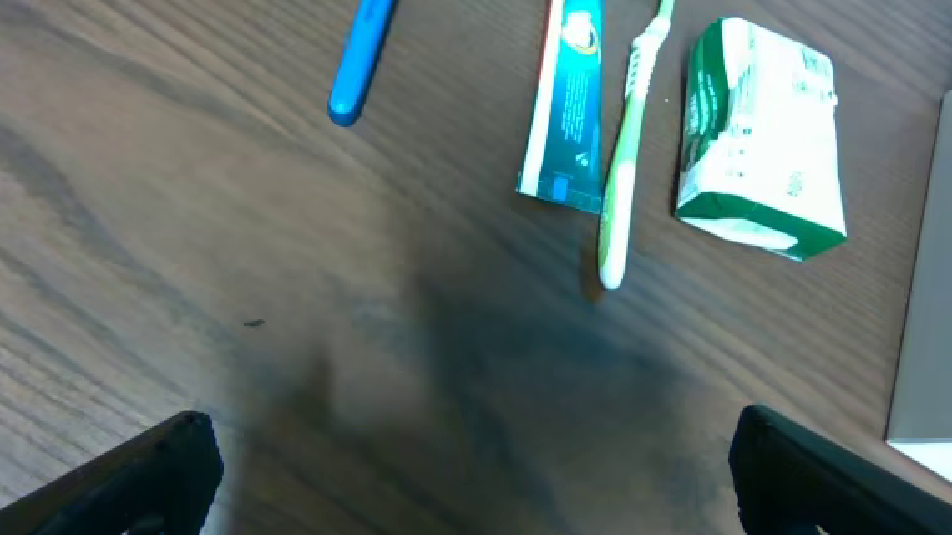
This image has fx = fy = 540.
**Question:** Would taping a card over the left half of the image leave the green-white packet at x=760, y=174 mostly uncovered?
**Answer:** yes

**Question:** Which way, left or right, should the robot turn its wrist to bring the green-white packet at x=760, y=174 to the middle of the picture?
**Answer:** right

